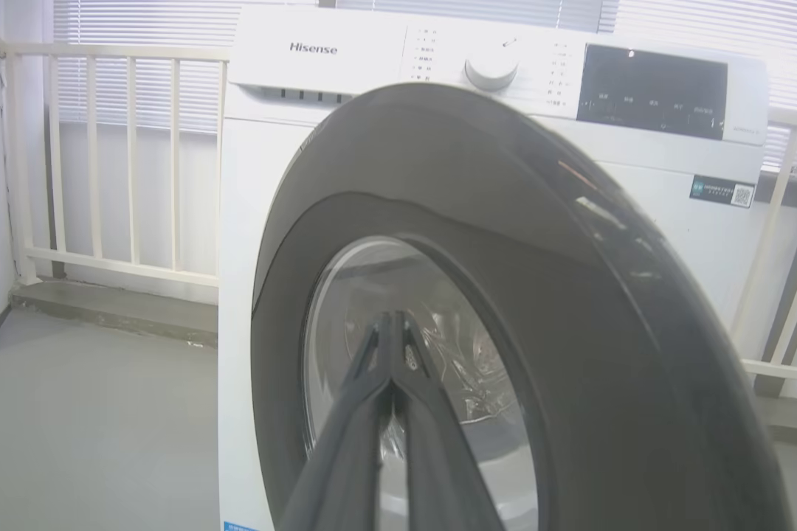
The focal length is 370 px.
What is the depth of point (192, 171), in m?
1.252
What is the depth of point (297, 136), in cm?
41.7
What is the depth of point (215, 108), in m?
1.177
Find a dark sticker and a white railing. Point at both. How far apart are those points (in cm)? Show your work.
Dark sticker: at (718, 190), depth ≈ 36.8 cm
White railing: at (13, 50), depth ≈ 117.3 cm
Offset in the image plane ≈ 177.4 cm
Depth offset = 117.3 - 36.8 = 80.5 cm
Distance = sqrt(offset in the image plane^2 + depth offset^2) = sqrt(177.4^2 + 80.5^2) = 194.8 cm
